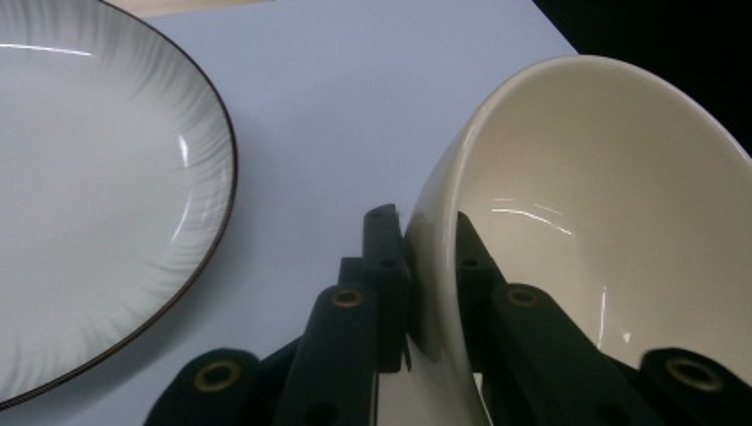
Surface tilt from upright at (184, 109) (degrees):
48 degrees
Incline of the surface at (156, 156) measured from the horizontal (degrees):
14 degrees
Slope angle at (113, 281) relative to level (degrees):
22 degrees
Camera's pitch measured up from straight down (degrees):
33 degrees
